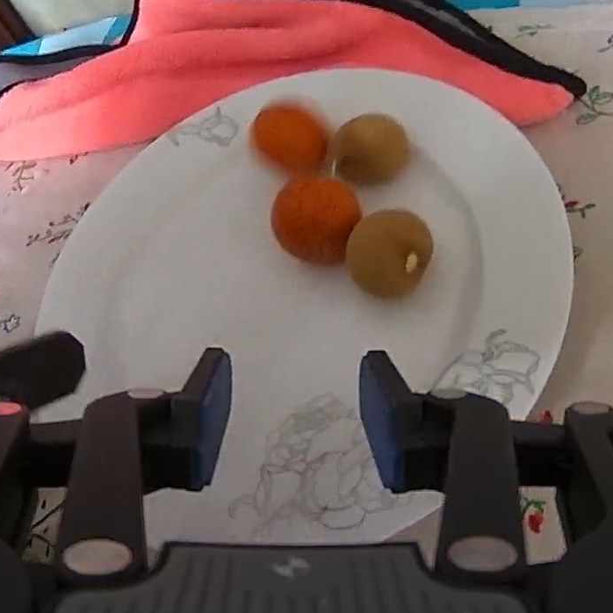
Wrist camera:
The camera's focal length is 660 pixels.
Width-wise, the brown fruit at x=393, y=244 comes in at 0.027 m.
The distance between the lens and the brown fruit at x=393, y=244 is 0.204 m.
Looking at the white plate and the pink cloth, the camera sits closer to the white plate.
